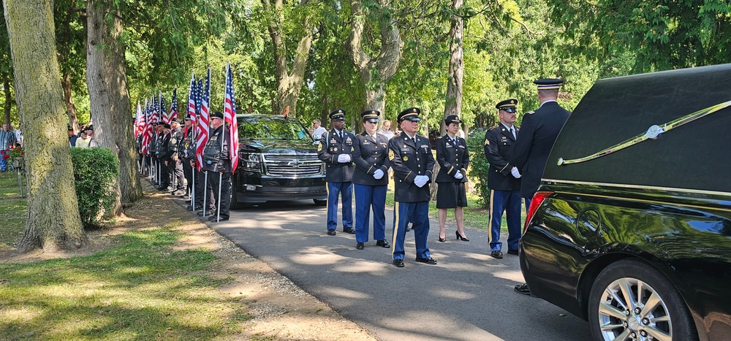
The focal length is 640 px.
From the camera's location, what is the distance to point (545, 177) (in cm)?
486

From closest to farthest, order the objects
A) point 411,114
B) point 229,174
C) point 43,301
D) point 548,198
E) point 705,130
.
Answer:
point 705,130 < point 548,198 < point 43,301 < point 411,114 < point 229,174

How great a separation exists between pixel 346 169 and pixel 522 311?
5577 millimetres

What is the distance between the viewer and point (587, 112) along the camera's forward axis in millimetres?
4699

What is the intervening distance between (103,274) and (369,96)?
1289 centimetres

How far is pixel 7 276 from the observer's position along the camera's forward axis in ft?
23.8

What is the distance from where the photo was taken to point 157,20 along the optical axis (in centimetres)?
1570

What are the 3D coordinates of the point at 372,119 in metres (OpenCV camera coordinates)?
(0.10, -0.73, 9.09)

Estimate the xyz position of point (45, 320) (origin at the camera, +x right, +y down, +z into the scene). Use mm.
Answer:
(-2751, 1295, 5516)

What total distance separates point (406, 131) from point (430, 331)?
3.24m

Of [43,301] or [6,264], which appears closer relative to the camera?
[43,301]

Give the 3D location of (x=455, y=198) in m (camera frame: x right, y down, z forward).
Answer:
(1.31, 0.41, 9.28)

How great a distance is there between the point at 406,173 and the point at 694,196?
4246 mm

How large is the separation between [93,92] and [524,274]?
1094 centimetres

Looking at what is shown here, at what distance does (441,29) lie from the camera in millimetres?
15930

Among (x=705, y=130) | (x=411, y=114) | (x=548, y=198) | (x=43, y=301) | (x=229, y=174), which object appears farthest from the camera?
(x=229, y=174)

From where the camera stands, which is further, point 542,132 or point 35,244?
point 35,244

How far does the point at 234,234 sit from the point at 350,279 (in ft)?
12.6

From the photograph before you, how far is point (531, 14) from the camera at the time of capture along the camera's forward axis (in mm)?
41812

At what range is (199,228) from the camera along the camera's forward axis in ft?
36.6

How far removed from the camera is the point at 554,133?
6.63m

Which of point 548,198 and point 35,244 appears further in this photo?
point 35,244

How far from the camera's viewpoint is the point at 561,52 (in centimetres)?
1556
